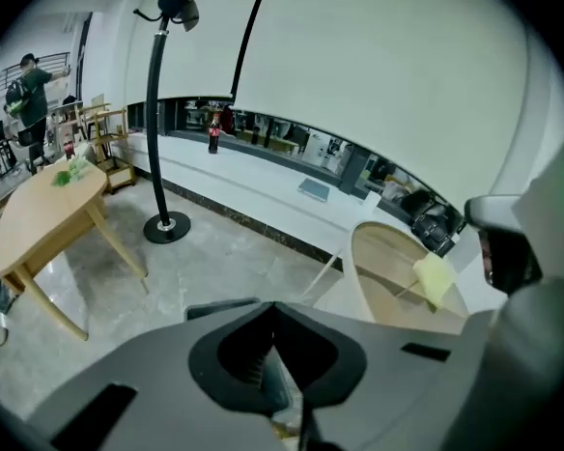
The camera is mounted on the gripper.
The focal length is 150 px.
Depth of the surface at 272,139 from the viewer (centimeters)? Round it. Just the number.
185
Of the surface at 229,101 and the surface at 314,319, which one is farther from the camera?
surface at 229,101
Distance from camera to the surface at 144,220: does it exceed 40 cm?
Yes.
